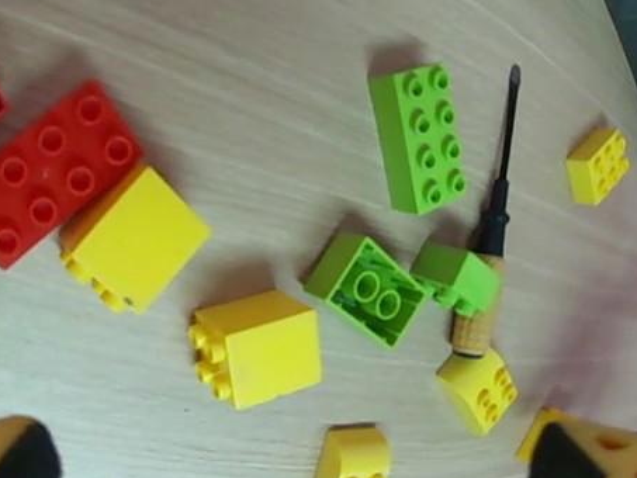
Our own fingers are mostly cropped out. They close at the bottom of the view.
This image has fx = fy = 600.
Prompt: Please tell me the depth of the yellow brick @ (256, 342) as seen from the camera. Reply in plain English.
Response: Roughly 21 cm.

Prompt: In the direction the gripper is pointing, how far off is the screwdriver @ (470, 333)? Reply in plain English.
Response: Around 16 cm to go.

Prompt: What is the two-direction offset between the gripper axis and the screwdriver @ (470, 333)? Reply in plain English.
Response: The gripper should go 9 cm to the right and 12 cm down.

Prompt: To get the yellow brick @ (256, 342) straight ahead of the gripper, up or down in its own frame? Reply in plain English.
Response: It's down in the gripper's frame.

